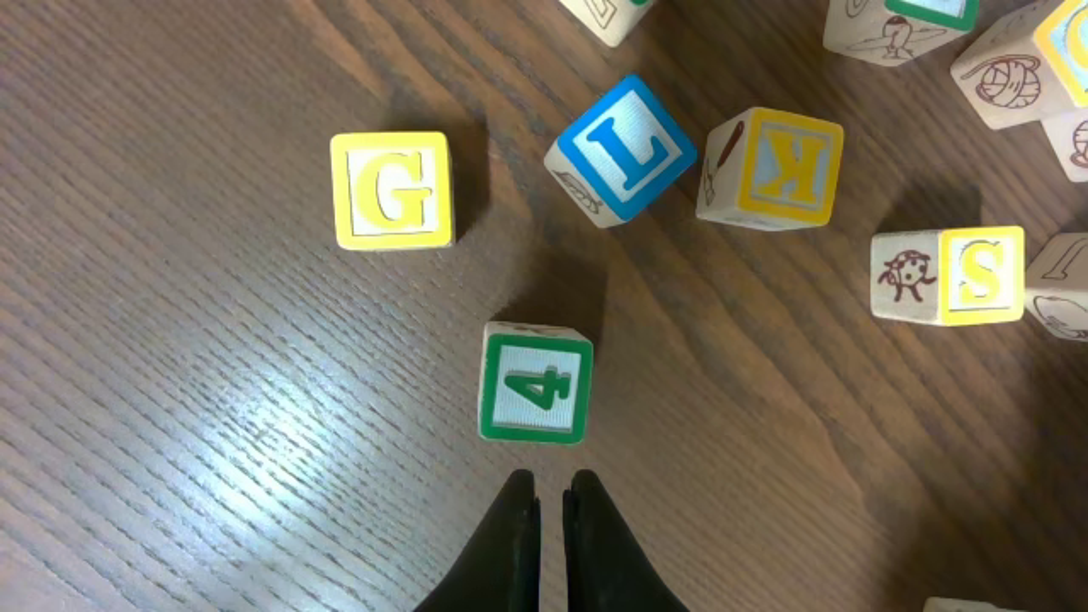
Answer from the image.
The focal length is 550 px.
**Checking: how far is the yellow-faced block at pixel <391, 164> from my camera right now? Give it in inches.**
6 in

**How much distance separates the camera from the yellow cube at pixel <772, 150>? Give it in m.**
0.16 m

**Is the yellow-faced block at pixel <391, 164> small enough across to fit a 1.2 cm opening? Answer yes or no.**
no

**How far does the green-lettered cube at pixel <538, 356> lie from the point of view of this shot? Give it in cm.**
15 cm

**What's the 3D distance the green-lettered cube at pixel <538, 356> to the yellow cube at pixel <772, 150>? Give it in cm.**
9 cm

